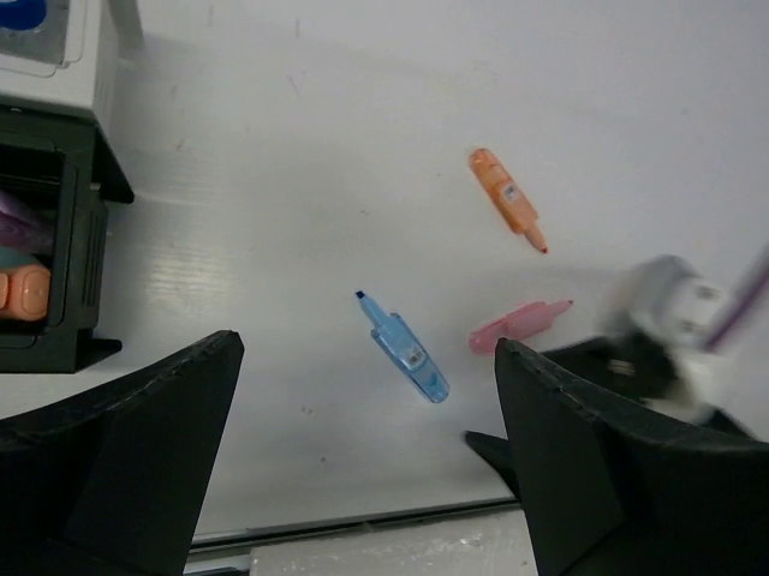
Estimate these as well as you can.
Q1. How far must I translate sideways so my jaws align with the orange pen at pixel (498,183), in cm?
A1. right: 10.4 cm

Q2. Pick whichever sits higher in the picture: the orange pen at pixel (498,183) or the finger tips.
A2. the orange pen at pixel (498,183)

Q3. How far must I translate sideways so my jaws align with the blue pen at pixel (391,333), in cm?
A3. right: 1.0 cm

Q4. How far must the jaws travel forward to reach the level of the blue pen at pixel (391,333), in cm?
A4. 13.0 cm

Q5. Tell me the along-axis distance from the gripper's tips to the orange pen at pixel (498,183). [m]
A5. 0.258 m

